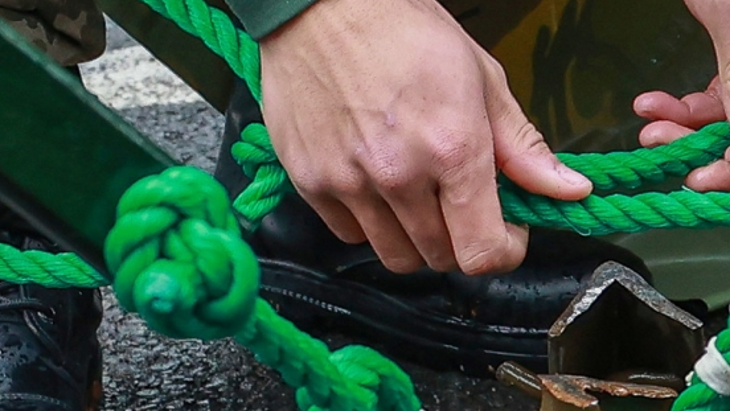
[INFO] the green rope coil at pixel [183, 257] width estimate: 63 mm
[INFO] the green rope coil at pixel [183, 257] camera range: 812 mm
